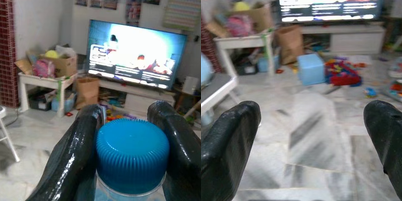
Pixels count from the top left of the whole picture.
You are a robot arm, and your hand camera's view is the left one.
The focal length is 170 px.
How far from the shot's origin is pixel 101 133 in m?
0.072

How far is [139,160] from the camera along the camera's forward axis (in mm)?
59

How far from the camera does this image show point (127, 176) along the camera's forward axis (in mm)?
60

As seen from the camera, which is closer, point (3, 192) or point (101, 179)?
point (101, 179)

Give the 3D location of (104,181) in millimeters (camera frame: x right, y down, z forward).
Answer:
(2, 32, 67)

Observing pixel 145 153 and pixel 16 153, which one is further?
pixel 16 153

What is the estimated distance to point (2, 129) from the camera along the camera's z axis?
117.3cm

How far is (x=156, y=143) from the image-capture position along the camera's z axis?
0.212 ft

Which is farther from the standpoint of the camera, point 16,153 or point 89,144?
point 16,153

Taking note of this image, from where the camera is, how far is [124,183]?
0.063m

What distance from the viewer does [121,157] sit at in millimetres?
60

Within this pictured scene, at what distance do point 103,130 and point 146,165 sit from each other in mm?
23

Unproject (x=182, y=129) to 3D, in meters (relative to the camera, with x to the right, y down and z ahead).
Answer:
(0.034, 0.012, 0.067)

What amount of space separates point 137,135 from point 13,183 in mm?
1222

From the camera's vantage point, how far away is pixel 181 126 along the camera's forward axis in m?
0.069

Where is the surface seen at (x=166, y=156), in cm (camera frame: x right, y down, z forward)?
(2.5, 2.1, 6.2)

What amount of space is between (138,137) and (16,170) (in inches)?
50.50

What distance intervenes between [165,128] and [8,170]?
4.270 ft

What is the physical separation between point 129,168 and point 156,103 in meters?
0.046

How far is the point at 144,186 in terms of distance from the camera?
0.063 metres

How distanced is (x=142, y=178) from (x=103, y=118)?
0.125ft
